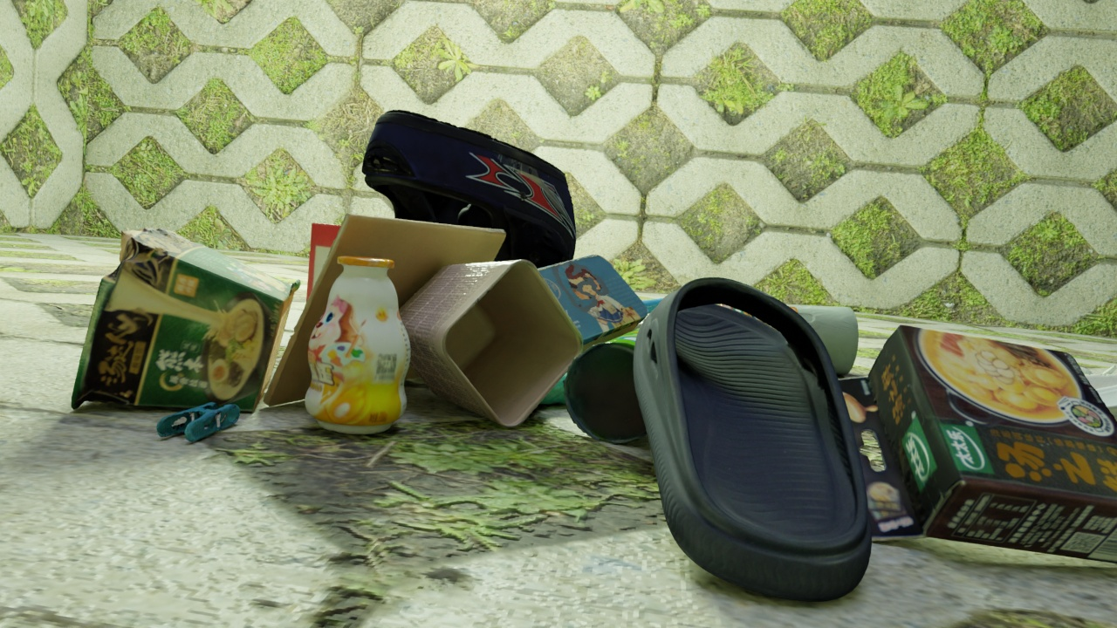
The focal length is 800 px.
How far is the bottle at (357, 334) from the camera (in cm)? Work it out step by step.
Edge pixels: (365, 257), (354, 434)
Real size: about 11.1 cm
Size in the image = sqrt((365 - 354)^2 + (434 - 257)^2) = 177 px
Distance from the camera = focal length * real size / size in the image = 800 * 11.1 / 177 = 50.2 cm
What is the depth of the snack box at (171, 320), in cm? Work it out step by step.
Edge pixels: (90, 319), (285, 319)
Real size: about 13.2 cm
Size in the image = 285 - 90 = 195 px
Distance from the camera = focal length * real size / size in the image = 800 * 13.2 / 195 = 54.2 cm
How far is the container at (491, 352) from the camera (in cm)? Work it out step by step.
Edge pixels: (429, 279), (545, 396)
Real size: about 12.1 cm
Size in the image = sqrt((545 - 429)^2 + (396 - 279)^2) = 165 px
Distance from the camera = focal length * real size / size in the image = 800 * 12.1 / 165 = 58.7 cm
